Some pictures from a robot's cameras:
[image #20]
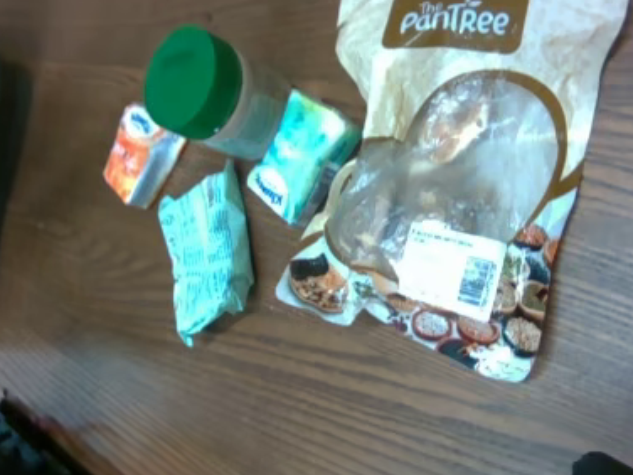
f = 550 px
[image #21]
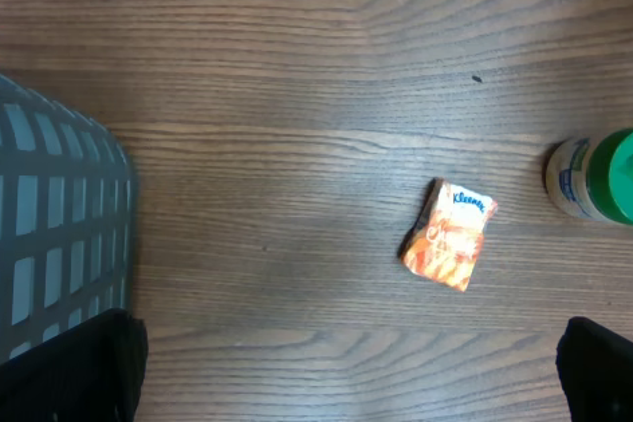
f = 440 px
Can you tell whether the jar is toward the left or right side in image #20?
left
